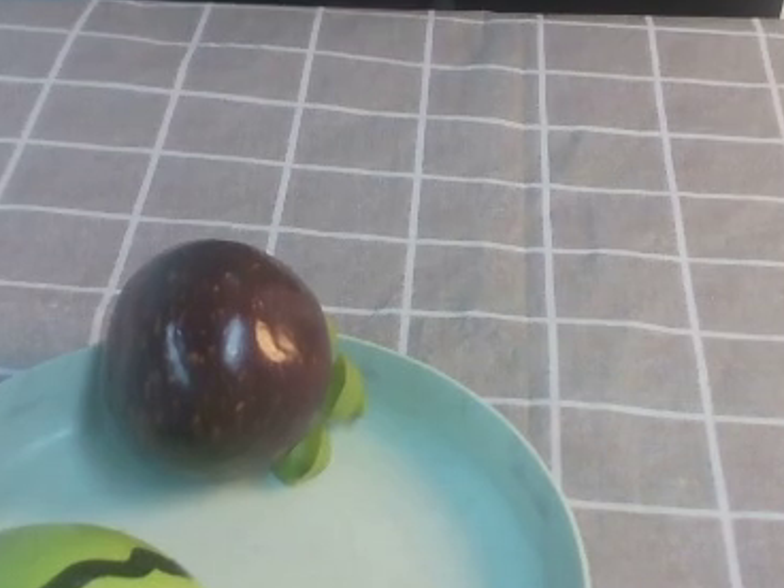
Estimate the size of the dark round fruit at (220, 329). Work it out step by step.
Actual size ~ 6.3 cm
Edges: (199, 469), (234, 241)
Size in pixels = sqrt((234 - 199)**2 + (469 - 241)**2) = 231 px
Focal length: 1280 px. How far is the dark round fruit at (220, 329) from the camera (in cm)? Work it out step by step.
Depth = focal length * actual size / size in pixels = 1280 * 6.3 / 231 = 34.9 cm
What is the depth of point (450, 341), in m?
0.423
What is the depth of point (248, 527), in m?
0.352
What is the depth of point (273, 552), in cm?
34.7
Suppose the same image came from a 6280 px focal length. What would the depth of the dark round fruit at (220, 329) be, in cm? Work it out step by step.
Depth = focal length * actual size / size in pixels = 6280 * 6.3 / 231 = 171.3 cm
